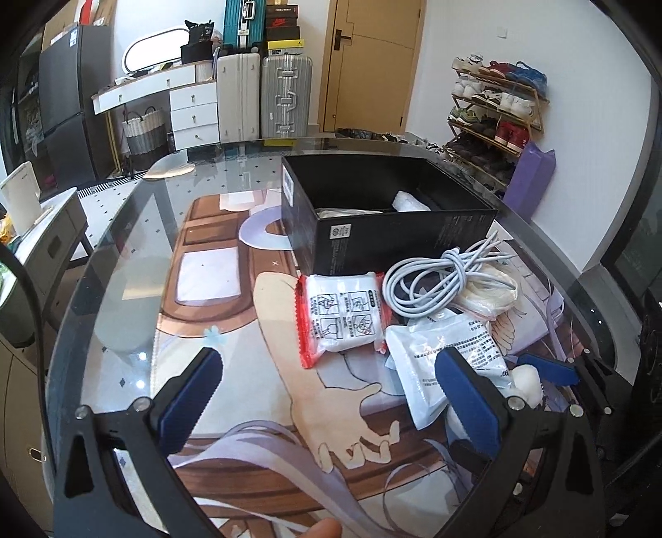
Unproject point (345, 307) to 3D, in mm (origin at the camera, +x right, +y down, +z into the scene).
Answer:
(10, 21, 161)

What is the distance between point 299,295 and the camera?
6.60 inches

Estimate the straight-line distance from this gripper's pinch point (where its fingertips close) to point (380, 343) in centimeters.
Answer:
4.3

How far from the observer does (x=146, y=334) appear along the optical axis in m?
0.154

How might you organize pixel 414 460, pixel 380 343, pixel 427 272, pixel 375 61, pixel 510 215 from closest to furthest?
1. pixel 414 460
2. pixel 380 343
3. pixel 427 272
4. pixel 510 215
5. pixel 375 61

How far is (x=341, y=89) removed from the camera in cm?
186.5

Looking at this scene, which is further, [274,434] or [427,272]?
[427,272]

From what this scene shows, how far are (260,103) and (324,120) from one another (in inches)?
31.76

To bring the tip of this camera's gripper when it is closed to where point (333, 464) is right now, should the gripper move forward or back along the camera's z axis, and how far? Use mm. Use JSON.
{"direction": "back", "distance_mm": 18}

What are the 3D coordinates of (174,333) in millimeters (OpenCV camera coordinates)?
(-114, 43, 158)

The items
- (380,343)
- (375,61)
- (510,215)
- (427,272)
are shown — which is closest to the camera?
(380,343)

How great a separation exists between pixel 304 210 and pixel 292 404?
12.3cm

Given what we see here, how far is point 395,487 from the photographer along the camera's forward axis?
0.102 meters

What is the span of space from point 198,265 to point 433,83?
8.376ft

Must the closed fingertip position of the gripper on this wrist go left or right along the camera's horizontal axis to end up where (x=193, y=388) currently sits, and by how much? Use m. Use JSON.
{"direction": "left", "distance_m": 0.049}

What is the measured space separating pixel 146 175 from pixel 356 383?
0.493m

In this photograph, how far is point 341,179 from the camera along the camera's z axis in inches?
9.89

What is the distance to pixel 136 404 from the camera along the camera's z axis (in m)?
0.057

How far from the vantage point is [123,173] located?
4.558ft

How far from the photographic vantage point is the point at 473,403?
2.87 inches

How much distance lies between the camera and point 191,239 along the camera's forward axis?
232 mm

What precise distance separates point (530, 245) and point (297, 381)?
0.397 meters

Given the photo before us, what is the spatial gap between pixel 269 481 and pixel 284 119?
1898 mm

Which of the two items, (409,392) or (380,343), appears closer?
(409,392)

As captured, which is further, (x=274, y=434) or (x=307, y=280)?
(x=307, y=280)

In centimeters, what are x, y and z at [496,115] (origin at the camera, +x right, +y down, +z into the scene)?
(109.1, -104.2, 114.6)

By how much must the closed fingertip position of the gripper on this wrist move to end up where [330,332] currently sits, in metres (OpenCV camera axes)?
(0.001, 0.000, 0.021)
